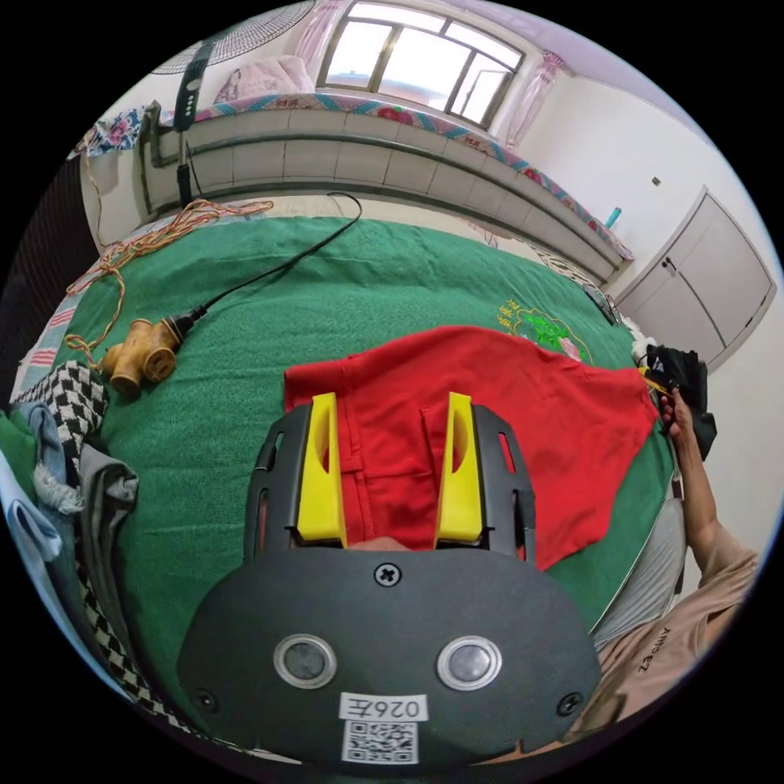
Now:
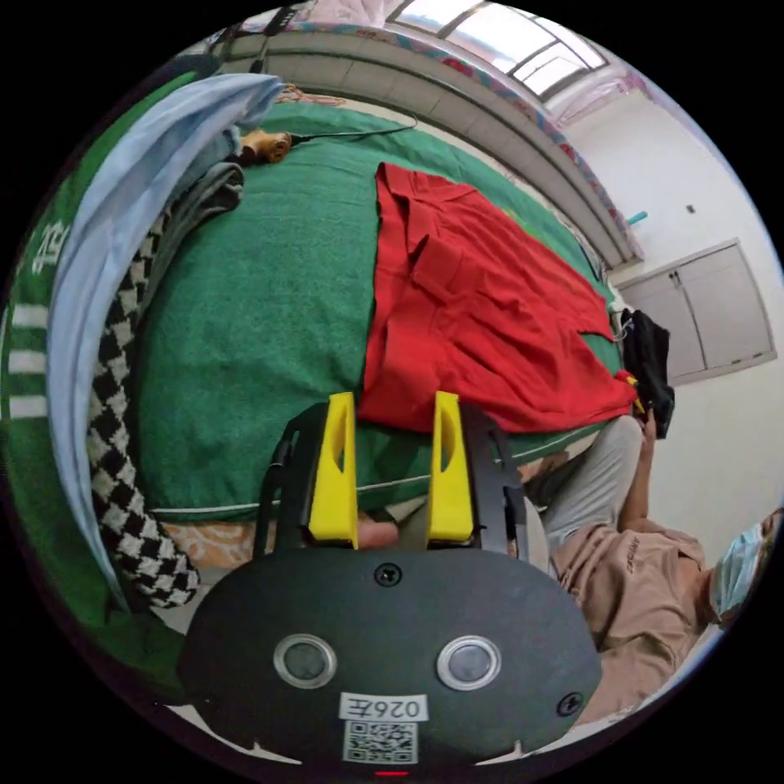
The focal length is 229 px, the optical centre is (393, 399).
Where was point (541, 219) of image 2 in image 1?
[543, 287]
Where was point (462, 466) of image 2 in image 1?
moved
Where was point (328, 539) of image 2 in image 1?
on the gripper
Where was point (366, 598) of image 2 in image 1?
on the gripper
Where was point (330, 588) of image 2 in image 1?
on the gripper
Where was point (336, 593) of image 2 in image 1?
on the gripper
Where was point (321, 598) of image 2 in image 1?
on the gripper
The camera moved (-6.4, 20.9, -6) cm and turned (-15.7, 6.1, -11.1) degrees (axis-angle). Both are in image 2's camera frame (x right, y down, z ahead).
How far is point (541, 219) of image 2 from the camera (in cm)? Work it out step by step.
Same point in image 1: (543, 287)
Lens distortion: too large to triangulate
Depth: about 45.9 cm
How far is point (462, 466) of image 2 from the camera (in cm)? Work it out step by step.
Same point in image 1: it moved, so can't triangulate
Depth: about 8.3 cm
